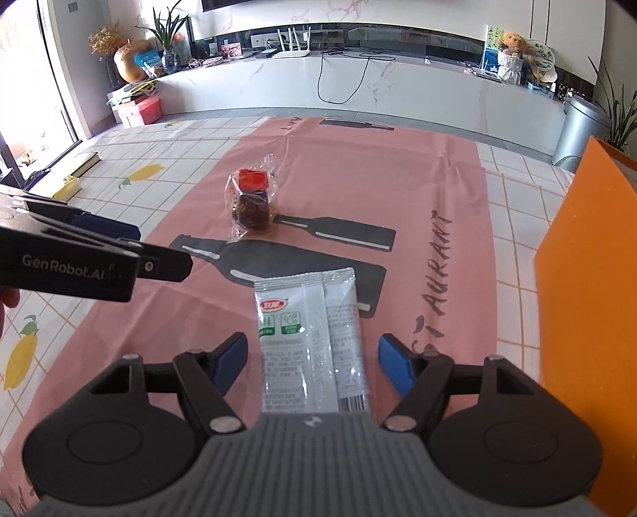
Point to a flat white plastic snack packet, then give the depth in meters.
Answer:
(315, 342), 0.157 meters

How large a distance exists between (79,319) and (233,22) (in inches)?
79.50

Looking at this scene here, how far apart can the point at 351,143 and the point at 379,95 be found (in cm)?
126.0

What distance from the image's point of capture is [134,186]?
312 mm

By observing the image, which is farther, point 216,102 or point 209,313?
point 216,102

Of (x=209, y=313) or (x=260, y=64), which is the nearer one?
(x=209, y=313)

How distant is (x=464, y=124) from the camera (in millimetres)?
1257

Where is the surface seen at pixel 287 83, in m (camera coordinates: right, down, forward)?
(-0.143, -1.003, 1.399)

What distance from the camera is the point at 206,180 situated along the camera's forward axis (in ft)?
0.974

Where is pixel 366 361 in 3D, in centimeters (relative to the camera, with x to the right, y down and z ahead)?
(2.9, 5.2, 15.9)

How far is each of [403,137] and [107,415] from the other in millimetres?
378

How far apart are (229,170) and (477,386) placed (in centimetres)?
30.4

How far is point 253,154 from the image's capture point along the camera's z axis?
324 millimetres

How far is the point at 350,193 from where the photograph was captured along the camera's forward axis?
0.261 meters

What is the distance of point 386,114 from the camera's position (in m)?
1.374

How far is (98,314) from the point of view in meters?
0.190

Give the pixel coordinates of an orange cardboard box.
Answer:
(585, 298)

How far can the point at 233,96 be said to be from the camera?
1539mm

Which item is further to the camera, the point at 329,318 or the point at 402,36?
the point at 402,36
